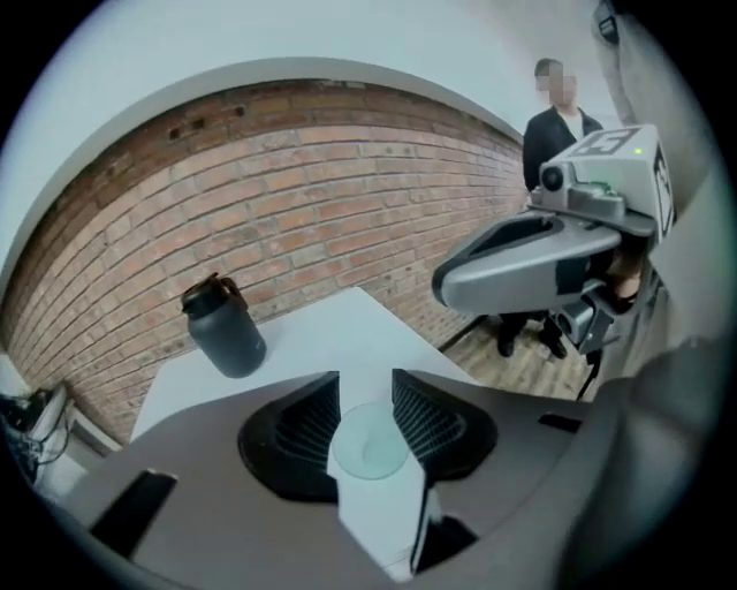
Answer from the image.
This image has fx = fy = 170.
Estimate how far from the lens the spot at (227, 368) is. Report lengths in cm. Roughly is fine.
30 centimetres
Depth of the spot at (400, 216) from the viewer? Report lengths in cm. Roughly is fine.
62 centimetres
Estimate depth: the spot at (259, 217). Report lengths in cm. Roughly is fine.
42 centimetres
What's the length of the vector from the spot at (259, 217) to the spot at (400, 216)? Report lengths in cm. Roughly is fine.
48 centimetres
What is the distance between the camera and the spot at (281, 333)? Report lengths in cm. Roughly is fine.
46 centimetres
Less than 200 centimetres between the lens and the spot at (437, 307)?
yes
